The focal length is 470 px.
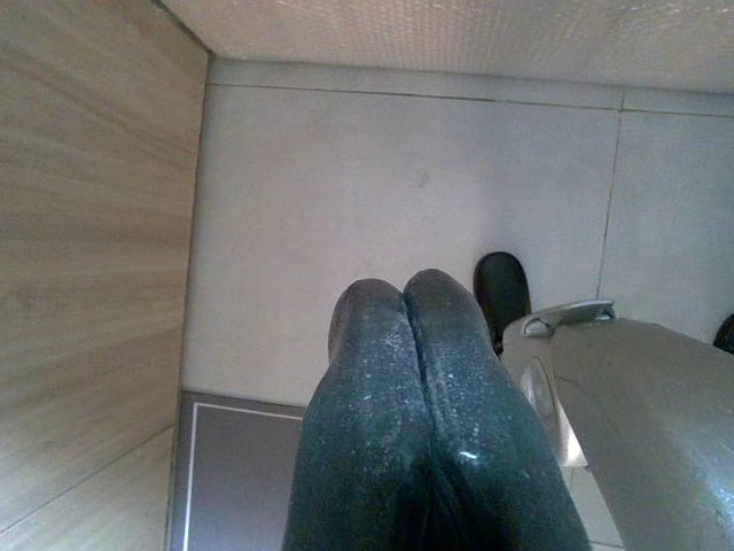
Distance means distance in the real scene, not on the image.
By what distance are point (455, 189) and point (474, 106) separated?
4.40 inches

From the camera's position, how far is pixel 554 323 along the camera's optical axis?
1.025ft

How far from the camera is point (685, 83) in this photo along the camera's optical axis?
55.0 centimetres

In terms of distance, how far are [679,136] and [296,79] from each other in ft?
1.657

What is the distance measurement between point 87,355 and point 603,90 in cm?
67.4

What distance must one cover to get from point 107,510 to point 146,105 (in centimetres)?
45.6

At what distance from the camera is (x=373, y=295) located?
0.084 m

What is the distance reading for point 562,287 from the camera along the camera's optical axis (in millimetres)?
597

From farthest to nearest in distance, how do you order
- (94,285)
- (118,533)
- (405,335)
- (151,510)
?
(151,510) → (118,533) → (94,285) → (405,335)

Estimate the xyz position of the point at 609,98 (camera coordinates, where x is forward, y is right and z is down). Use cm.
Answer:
(57.5, 30.6, -22.5)

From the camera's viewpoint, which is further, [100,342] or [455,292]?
[100,342]

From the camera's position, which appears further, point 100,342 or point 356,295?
point 100,342

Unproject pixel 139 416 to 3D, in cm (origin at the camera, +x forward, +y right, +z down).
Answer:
(55.4, -28.3, 17.4)

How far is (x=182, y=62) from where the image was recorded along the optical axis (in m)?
0.547

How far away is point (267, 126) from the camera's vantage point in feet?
2.081

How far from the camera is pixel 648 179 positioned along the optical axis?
57.6 centimetres

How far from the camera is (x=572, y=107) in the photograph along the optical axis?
58.1 cm

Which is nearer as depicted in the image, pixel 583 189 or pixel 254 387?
pixel 583 189

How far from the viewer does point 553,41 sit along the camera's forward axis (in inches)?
19.42

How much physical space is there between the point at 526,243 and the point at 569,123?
0.164 metres

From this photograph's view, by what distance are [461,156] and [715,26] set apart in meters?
0.282

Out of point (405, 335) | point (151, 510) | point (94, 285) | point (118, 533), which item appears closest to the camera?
point (405, 335)

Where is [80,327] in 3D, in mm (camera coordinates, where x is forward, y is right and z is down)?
(439, -281, 52)
